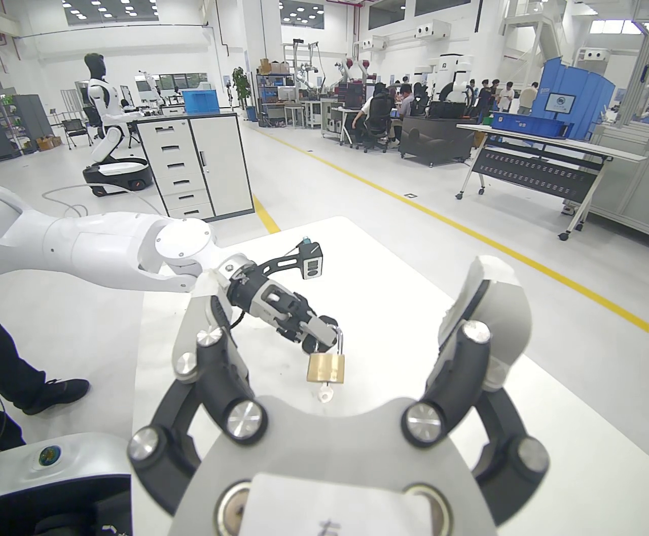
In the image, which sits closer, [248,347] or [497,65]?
[248,347]

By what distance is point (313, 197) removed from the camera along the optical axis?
304.8 centimetres

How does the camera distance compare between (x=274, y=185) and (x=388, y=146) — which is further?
(x=388, y=146)

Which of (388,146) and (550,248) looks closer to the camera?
(550,248)

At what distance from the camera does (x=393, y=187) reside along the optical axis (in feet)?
10.781

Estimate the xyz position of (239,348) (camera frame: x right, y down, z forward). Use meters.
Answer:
(-0.152, 0.161, 0.431)

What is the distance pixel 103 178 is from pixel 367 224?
3.487 meters

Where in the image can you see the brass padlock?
(328,368)

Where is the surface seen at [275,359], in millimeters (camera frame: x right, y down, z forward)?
(-82, 171, 407)

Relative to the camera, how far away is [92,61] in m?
2.992

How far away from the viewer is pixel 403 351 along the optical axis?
16.00 inches

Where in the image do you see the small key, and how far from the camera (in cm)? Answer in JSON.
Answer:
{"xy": [324, 391], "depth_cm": 35.4}

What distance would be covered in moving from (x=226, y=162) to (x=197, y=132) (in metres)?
0.372

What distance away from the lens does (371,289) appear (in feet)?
1.771

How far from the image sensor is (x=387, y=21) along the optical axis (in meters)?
6.043

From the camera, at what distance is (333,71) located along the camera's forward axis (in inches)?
267.17

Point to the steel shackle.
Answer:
[338, 341]

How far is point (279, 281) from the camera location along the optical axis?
22.79 inches

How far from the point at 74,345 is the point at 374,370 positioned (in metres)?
1.805

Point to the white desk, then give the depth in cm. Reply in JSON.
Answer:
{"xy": [385, 284], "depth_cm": 54.9}

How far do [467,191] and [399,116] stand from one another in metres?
2.839
